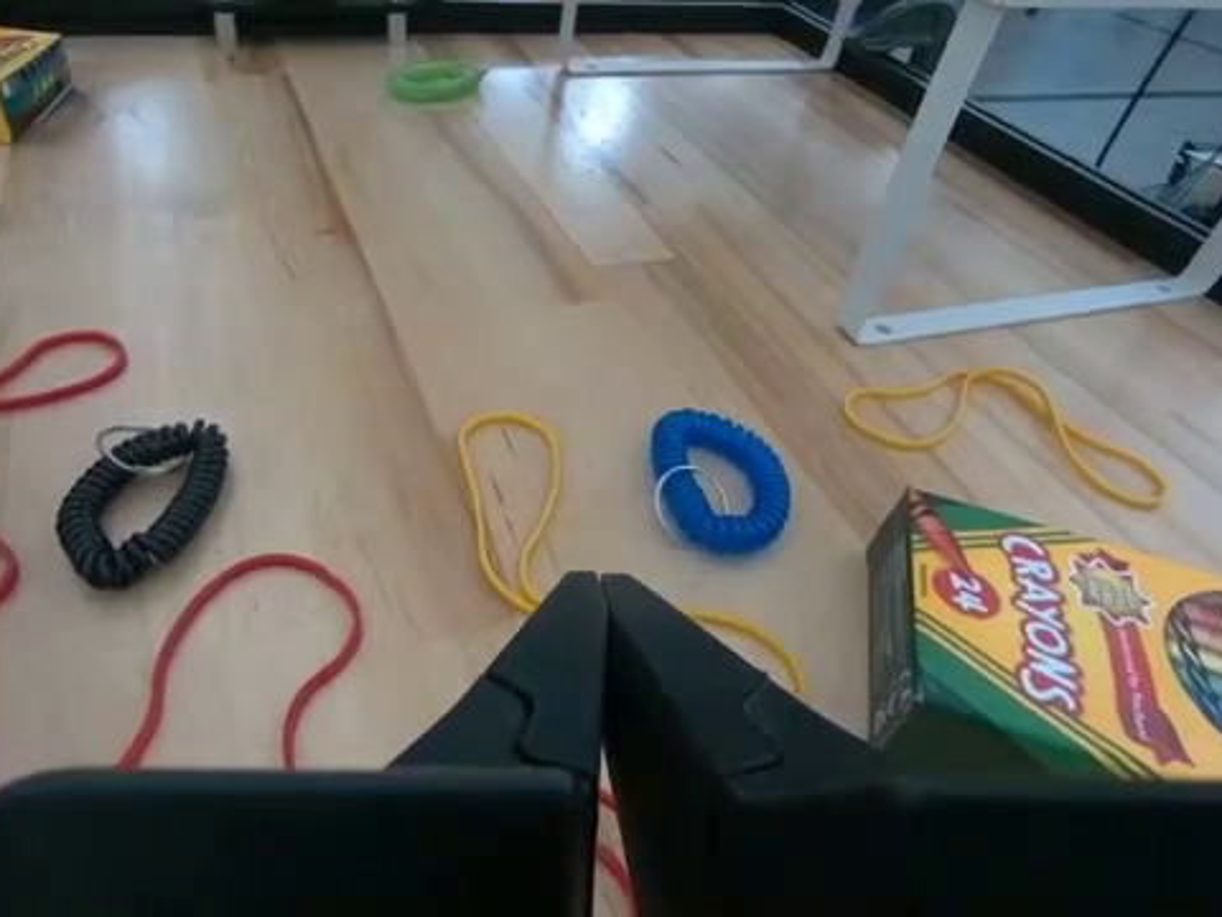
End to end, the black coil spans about 0.055 m.
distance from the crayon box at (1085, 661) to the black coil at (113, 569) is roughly 0.236 m
